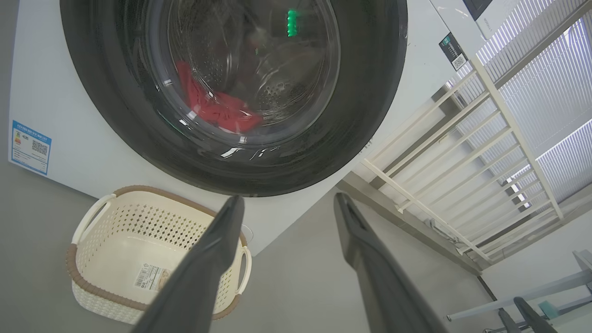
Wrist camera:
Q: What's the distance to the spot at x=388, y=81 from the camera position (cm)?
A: about 34.0 centimetres
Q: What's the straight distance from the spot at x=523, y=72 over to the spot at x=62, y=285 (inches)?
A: about 90.1 inches
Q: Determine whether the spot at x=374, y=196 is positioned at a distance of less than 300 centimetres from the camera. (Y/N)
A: Y
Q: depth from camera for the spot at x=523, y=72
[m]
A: about 1.377 metres
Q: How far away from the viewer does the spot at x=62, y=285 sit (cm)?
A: about 37.5 centimetres
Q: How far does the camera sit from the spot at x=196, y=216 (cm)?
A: about 52.0 centimetres
